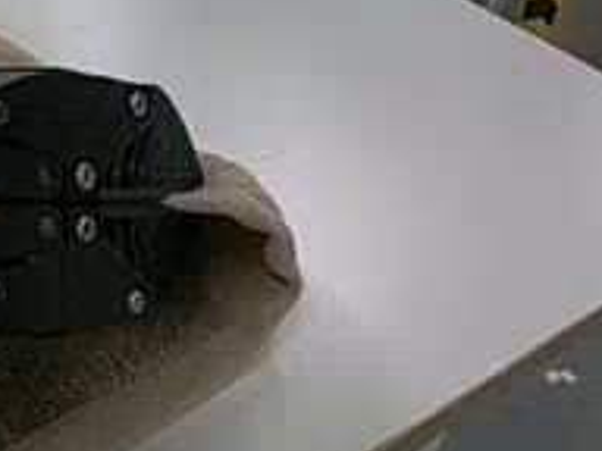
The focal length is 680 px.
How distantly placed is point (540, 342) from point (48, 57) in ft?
0.83

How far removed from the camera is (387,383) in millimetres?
201

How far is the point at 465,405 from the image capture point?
207mm

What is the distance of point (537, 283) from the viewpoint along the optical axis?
0.802 feet

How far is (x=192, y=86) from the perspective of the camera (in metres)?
0.33

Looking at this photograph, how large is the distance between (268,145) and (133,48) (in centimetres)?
10.4

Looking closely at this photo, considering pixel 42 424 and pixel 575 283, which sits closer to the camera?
pixel 42 424

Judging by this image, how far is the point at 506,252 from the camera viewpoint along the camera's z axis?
258mm

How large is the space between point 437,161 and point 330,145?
49 mm

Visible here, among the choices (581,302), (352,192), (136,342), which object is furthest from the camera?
(352,192)

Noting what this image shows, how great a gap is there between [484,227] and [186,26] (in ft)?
0.69

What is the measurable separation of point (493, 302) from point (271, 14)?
0.26 m

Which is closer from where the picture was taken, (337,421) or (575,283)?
(337,421)

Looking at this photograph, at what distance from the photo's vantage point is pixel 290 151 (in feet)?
0.97

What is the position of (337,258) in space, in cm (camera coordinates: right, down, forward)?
(1.3, 1.2, 24.3)

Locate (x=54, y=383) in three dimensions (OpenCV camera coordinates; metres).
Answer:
(-0.061, 0.040, 0.191)

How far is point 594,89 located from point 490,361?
0.26m

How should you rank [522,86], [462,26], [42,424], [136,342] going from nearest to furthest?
[42,424] < [136,342] < [522,86] < [462,26]

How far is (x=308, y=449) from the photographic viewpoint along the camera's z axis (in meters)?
0.18

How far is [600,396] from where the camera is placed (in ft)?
4.23

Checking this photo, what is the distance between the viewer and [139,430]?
18.2cm

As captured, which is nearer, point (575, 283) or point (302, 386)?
point (302, 386)

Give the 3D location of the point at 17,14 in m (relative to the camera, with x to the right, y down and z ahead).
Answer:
(-0.138, -0.106, 0.366)
